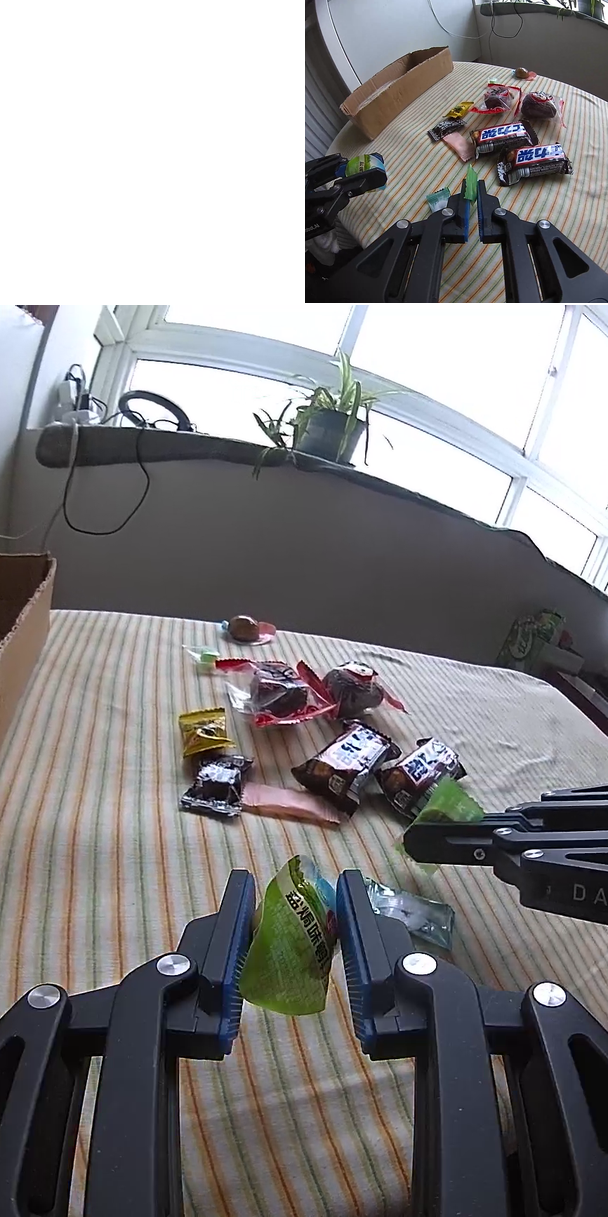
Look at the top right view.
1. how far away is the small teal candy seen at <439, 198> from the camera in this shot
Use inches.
I'd say 5.4 in.
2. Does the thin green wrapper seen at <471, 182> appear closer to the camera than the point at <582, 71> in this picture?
yes
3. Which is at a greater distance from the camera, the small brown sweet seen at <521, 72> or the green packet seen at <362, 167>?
The small brown sweet is further away.
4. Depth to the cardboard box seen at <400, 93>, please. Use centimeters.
Around 22.8 cm.
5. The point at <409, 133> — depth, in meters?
Looks like 0.207 m.
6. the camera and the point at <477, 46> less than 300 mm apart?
no
